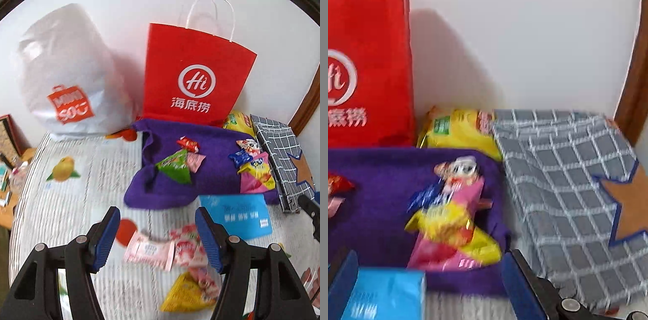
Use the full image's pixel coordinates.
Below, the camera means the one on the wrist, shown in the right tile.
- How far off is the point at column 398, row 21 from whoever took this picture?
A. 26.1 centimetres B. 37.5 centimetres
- A. 26.1 centimetres
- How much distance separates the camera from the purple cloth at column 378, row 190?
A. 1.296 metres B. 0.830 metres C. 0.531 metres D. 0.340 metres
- D. 0.340 metres
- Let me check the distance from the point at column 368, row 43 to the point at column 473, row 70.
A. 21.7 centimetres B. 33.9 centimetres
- A. 21.7 centimetres
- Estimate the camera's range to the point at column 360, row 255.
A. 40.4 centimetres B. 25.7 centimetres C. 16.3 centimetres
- B. 25.7 centimetres
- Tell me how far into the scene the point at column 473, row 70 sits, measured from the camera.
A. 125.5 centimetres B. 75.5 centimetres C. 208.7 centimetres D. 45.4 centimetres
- D. 45.4 centimetres
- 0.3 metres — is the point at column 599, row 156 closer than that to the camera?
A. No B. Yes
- A. No
